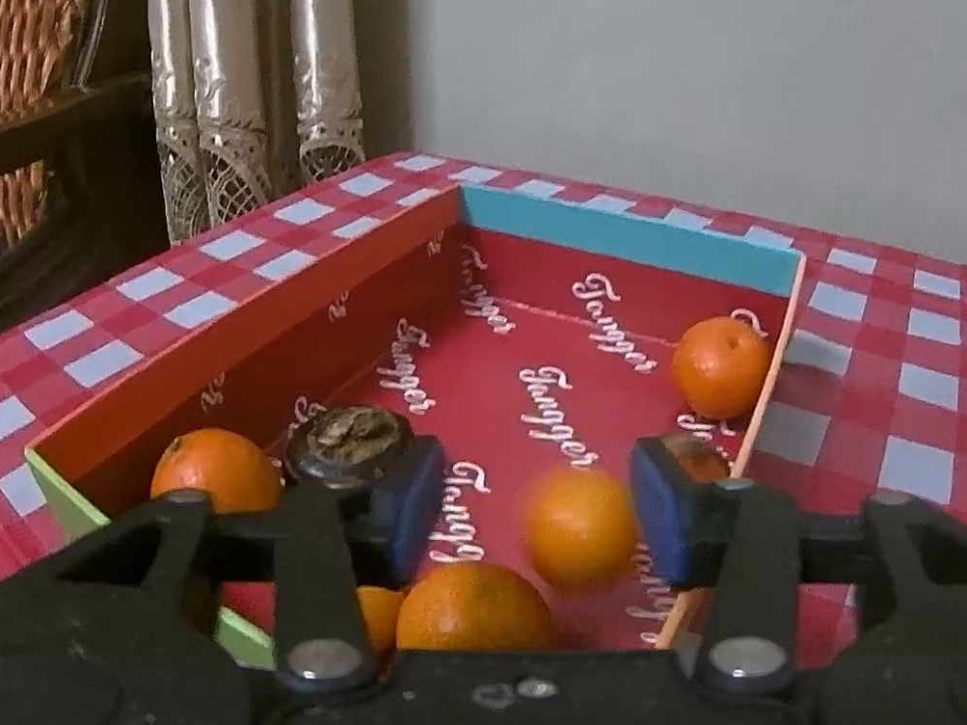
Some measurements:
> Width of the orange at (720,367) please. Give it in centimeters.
3.6 cm
